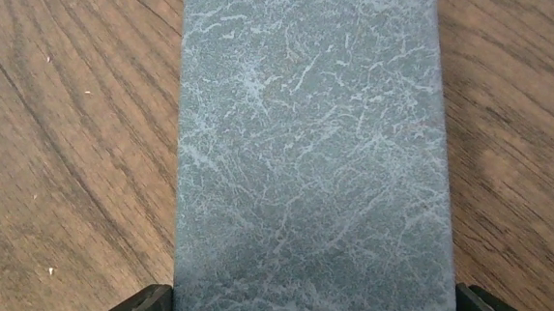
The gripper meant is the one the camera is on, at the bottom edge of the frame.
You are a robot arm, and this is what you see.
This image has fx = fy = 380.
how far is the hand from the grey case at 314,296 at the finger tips 0.6 inches.
